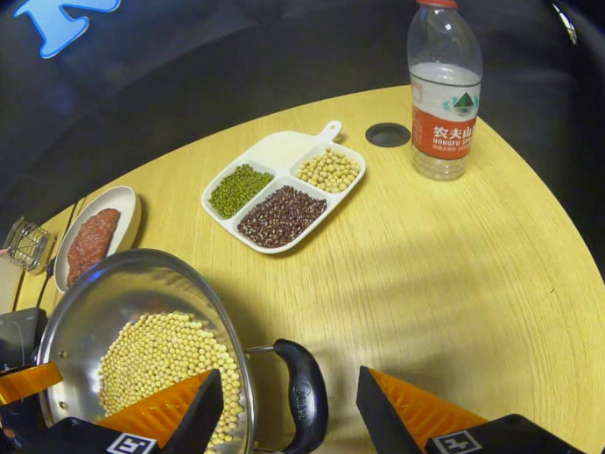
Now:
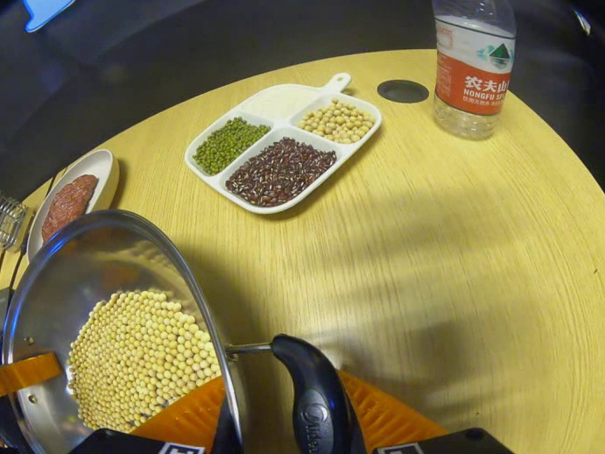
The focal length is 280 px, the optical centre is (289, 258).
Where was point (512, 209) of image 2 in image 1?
[474, 241]
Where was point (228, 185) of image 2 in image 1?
[239, 228]
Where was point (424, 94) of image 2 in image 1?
[405, 136]
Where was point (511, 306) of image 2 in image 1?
[468, 322]
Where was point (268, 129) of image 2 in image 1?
[271, 177]
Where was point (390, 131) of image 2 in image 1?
[374, 178]
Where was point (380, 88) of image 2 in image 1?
[368, 133]
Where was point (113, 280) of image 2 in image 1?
[143, 304]
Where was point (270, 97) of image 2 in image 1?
[272, 145]
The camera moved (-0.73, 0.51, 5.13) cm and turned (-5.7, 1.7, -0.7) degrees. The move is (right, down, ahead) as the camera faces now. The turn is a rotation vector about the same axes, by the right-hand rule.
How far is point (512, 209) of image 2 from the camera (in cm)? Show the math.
Match in image 1: (474, 241)
Lens distortion: too large to triangulate
Depth by eye: about 14.8 cm
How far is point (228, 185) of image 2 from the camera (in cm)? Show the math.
Match in image 1: (239, 228)
Lens distortion: too large to triangulate
Depth by eye: about 21.5 cm
